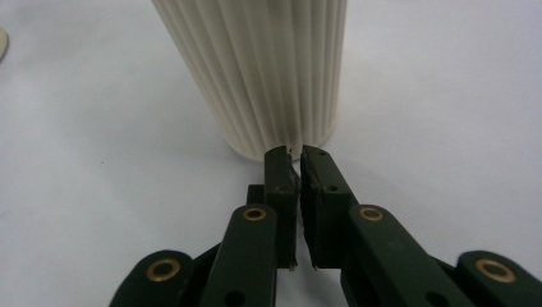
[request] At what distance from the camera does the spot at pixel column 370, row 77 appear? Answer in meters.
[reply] 0.139 meters
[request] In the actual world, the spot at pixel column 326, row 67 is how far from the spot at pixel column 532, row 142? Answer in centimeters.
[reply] 10.0 centimeters
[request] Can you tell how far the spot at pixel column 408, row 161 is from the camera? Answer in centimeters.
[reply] 11.7 centimeters
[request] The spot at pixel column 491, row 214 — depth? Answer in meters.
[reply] 0.103 meters
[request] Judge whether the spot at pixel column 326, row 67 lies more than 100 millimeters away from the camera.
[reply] No
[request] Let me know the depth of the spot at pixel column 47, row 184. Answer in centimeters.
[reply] 13.6 centimeters
